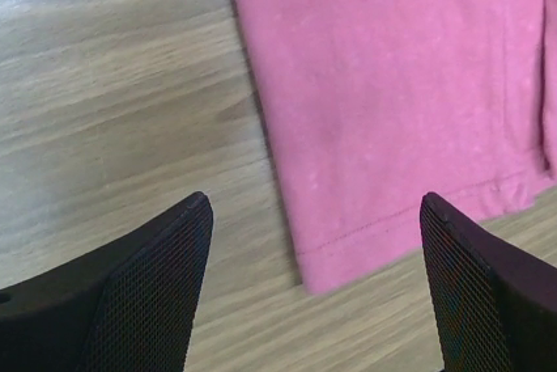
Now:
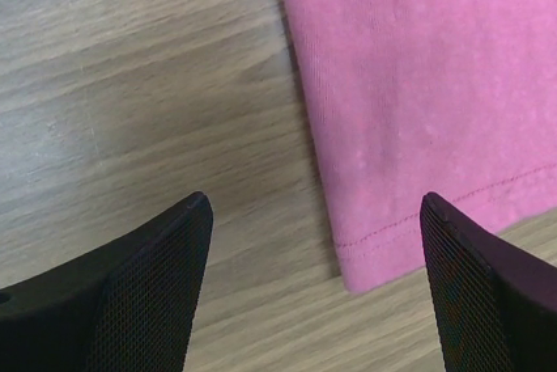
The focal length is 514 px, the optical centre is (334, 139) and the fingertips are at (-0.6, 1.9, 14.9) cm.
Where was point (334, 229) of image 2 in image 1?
[295, 240]
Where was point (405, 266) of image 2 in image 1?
[355, 273]
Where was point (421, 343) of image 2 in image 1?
[376, 348]
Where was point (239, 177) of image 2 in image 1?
[217, 197]
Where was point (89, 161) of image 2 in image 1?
[98, 184]
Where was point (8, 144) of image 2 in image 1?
[35, 171]
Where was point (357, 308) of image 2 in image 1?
[318, 314]
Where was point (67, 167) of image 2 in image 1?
[81, 189]
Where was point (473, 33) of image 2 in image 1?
[397, 81]
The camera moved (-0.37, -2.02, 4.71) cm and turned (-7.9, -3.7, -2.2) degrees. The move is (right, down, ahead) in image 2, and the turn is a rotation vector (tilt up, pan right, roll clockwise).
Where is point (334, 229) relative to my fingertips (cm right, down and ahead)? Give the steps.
Match in image 1: (295, 240)
Lens distortion: small
With the camera's turn undone = (295, 240) rotated by (7.9, 3.7, 2.2) degrees = (326, 167)
Parallax in y = 167 - 229 = -62 px
Pixels from centre = 167 - 139 = 28 px
Depth = (focal length * move down - pixels from centre * move ahead) / parallax = (514 * (-2.02) - 28 * 4.71) / (-62) = (-1038.28 - 131.88) / (-62) = -1170.16 / (-62) = 18.9 cm
Right of the camera = (x - centre x) * depth / focal length = (334 - 334) * 18.9 / 514 = 0.0 cm
Down from the camera = (y - centre y) * depth / focal length = (229 - 139) * 18.9 / 514 = 3.3 cm
From the fingertips = (right, down, depth) - fingertips = (0.0, 3.3, 18.9) - (-0.6, 1.9, 14.9) = (0.6, 1.4, 4.0) cm
Is that point where the fingertips would close? no
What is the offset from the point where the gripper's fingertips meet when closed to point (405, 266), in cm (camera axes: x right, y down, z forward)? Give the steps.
Match in image 1: (355, 273)
Lens distortion: small
With the camera's turn undone = (355, 273) rotated by (7.9, 3.7, 2.2) degrees = (384, 201)
Parallax in y = 201 - 266 = -65 px
Pixels from centre = 201 - 139 = 62 px
Depth = (focal length * move down - pixels from centre * move ahead) / parallax = (514 * (-2.02) - 62 * 4.71) / (-65) = (-1038.28 - 292.02) / (-65) = -1330.3 / (-65) = 20.5 cm
Right of the camera = (x - centre x) * depth / focal length = (405 - 334) * 20.5 / 514 = 2.8 cm
Down from the camera = (y - centre y) * depth / focal length = (266 - 139) * 20.5 / 514 = 5.1 cm
From the fingertips = (right, down, depth) - fingertips = (2.8, 5.1, 20.5) - (-0.6, 1.9, 14.9) = (3.4, 3.2, 5.6) cm
Is that point where the fingertips would close? no
